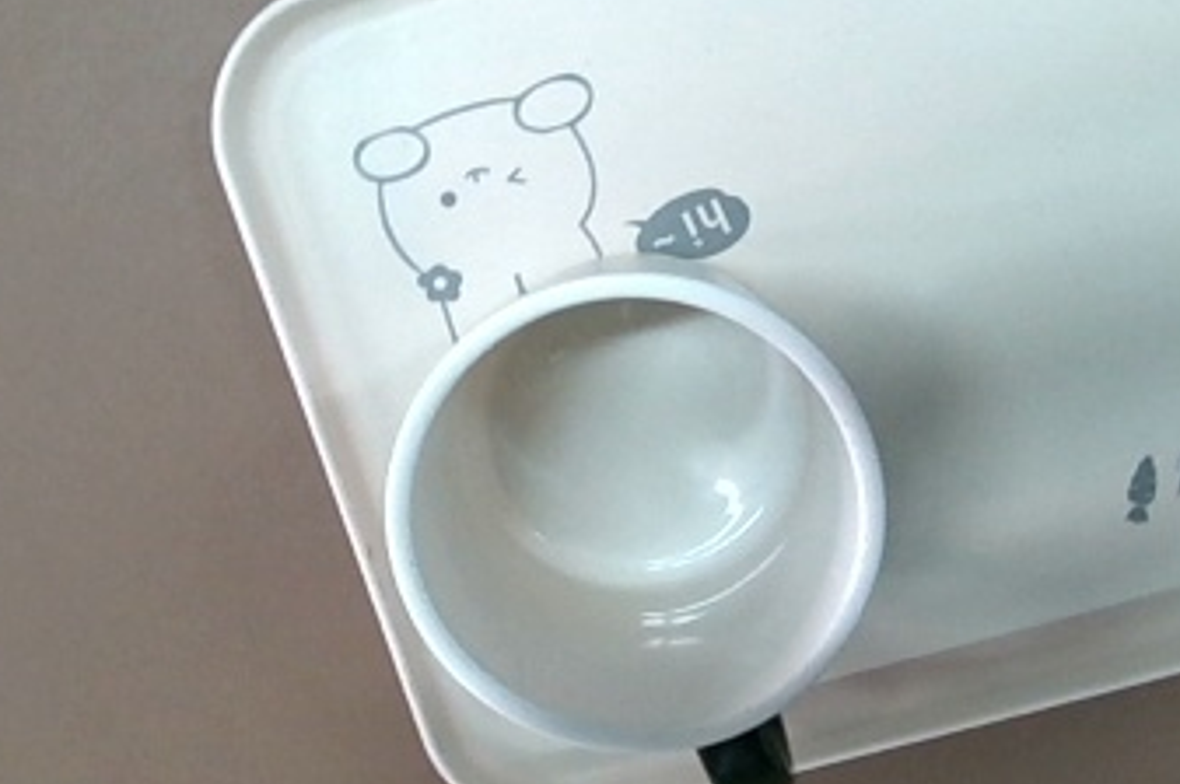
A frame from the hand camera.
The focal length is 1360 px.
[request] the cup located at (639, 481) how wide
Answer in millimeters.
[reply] 95 mm
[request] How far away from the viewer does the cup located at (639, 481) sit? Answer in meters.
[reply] 0.342 m
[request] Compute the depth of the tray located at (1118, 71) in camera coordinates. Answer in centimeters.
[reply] 31.6 cm
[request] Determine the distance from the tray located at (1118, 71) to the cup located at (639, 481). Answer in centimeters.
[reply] 14.9 cm
